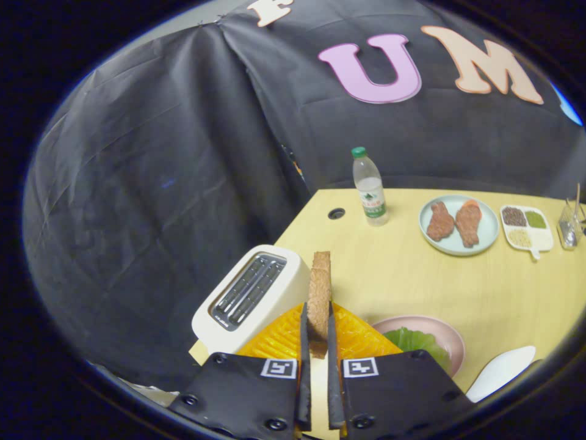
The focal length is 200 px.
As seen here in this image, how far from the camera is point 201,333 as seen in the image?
0.21m

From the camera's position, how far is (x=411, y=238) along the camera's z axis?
40.6cm

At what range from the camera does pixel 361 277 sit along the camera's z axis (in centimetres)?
38.2

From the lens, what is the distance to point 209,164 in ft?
2.07

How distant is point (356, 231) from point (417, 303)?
27.5 cm

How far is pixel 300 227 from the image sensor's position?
24.63 inches

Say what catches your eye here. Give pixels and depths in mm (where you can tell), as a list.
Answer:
- orange tray (282, 340)
- pink plate (450, 337): 180 mm

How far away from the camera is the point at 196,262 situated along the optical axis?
25.02 inches

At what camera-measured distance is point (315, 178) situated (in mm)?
792

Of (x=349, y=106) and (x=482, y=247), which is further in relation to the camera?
(x=349, y=106)

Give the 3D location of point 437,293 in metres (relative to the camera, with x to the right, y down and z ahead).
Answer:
(0.257, 0.152, 0.269)

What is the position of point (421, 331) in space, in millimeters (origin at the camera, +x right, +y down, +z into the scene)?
(193, 201, 216)

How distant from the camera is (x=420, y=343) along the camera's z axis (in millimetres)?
196

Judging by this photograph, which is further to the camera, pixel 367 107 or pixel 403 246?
pixel 367 107

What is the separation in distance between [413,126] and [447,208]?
29.2cm

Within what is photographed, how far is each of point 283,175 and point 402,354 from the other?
2.692ft

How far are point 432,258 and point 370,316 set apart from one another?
0.19 m
